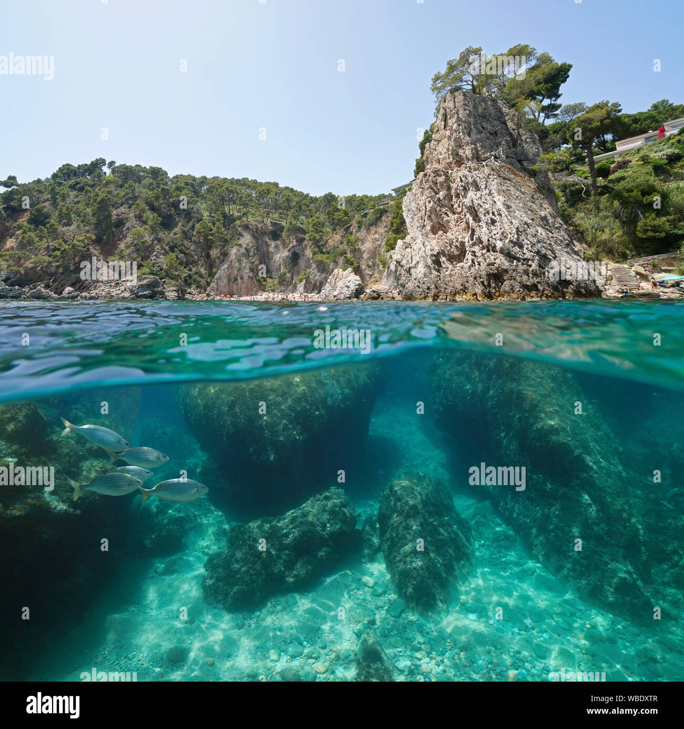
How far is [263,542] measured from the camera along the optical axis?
730cm

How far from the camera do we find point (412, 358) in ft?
41.0

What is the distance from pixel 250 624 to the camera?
20.6 feet

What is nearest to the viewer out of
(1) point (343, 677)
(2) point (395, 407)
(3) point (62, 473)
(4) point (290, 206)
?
(1) point (343, 677)

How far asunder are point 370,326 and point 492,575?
7.35 metres

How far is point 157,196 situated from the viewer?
6269 centimetres

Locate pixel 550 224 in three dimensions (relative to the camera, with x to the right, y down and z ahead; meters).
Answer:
(11.92, -8.01, 18.09)

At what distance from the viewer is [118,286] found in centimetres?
4484

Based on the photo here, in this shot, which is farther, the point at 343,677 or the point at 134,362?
the point at 134,362

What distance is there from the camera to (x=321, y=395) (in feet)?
34.6

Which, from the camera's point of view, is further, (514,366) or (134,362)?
(514,366)

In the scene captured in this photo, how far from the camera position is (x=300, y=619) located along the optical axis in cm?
632

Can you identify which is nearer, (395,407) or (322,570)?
(322,570)

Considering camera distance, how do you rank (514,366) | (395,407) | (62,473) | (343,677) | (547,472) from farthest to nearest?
(395,407)
(514,366)
(547,472)
(62,473)
(343,677)

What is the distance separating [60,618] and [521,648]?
27.8 ft

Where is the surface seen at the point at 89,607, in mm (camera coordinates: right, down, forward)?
(-5100, 4888, 6391)

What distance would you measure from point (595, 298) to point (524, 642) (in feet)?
44.1

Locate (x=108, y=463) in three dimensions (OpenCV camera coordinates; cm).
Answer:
(-624, 265, 847)

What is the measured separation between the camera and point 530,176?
70.9 feet

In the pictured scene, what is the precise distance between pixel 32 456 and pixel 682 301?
19.4 metres

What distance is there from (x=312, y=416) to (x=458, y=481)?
6.04 m

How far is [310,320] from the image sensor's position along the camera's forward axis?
10648 mm

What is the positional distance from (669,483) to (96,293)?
56.0 m
